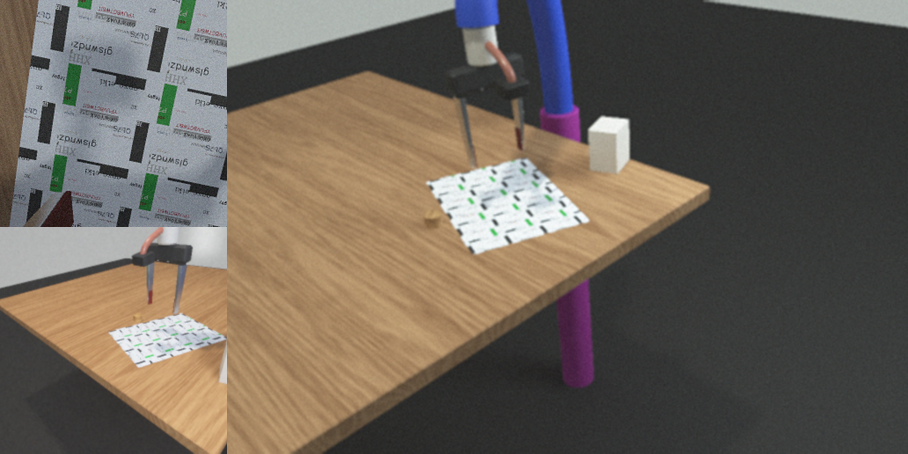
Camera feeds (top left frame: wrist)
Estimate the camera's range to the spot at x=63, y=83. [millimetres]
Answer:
Approximately 235 millimetres.
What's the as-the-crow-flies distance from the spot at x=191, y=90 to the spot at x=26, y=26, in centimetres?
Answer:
Approximately 11.4 centimetres.
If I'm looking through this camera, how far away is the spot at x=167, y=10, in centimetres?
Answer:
Approximately 21.1 centimetres.
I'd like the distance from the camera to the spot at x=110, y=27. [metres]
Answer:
Approximately 0.221 metres.
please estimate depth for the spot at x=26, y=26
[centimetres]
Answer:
Approximately 23.1 centimetres.
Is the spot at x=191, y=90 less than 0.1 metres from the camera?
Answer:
No.
